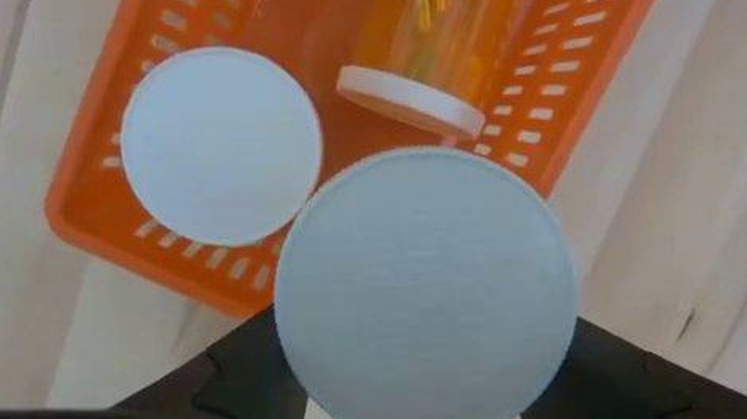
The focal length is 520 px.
Input: Would a gripper starting at the right edge of the image have more or less risk of hitting the white cap at pixel (x=219, y=123) than one at the left edge?
Output: Less.
Input: If the robot kept only the left half of the image, would the white cap at pixel (x=219, y=123) still be visible?
Output: Yes.
